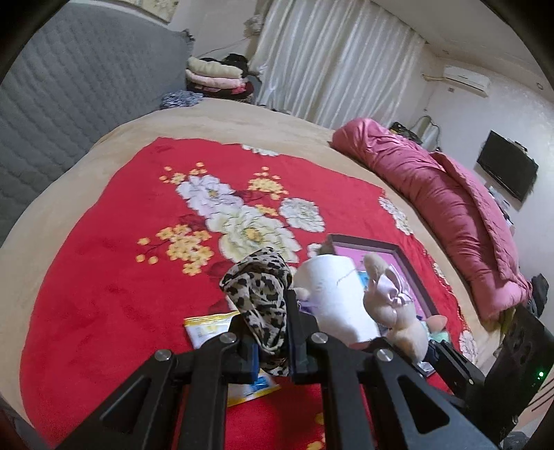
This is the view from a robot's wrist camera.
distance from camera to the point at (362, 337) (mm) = 206
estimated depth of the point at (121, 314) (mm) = 199
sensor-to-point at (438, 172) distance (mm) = 747
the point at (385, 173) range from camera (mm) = 967
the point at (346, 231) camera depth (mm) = 500
